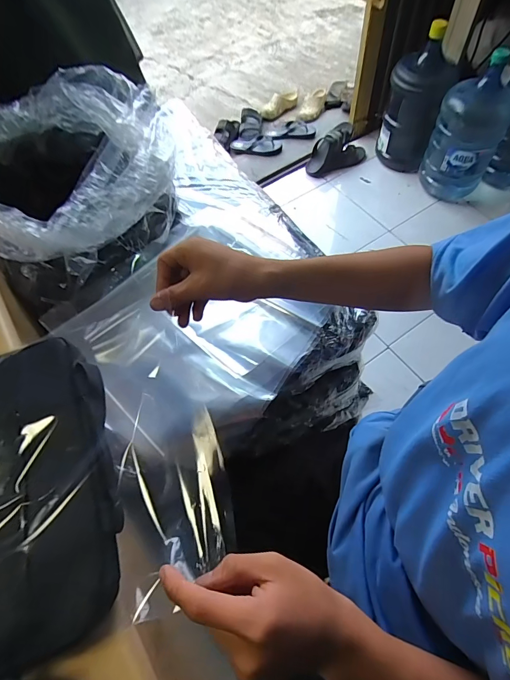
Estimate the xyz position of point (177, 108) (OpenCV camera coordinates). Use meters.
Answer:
(-0.188, -0.592, 0.986)

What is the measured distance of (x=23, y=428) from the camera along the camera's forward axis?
332mm

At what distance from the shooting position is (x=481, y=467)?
212mm

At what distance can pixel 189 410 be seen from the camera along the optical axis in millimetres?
521

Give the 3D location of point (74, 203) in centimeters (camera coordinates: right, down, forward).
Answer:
(-25.5, -19.4, 55.7)

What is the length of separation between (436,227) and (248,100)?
1445 millimetres

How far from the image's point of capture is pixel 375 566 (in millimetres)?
355

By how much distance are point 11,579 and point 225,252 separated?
32.5cm

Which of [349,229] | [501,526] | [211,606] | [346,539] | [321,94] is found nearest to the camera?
[501,526]

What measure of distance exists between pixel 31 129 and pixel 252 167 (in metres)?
1.191

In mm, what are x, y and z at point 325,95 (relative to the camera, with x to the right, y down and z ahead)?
(407, -1310, 1984)

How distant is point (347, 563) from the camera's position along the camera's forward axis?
38.6cm

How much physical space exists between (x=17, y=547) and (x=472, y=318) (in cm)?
46.1

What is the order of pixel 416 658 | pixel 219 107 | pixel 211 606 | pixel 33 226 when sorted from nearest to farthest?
pixel 211 606 < pixel 416 658 < pixel 33 226 < pixel 219 107

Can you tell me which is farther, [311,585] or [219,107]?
[219,107]

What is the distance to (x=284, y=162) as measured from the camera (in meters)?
1.790

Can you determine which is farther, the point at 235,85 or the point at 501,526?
the point at 235,85

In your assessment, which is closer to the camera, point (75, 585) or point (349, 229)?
point (75, 585)

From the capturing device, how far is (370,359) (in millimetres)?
1185

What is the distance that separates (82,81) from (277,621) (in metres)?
0.852

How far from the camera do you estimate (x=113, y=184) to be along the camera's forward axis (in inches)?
22.92

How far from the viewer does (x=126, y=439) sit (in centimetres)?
52.2

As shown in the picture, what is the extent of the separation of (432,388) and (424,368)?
3.036 feet
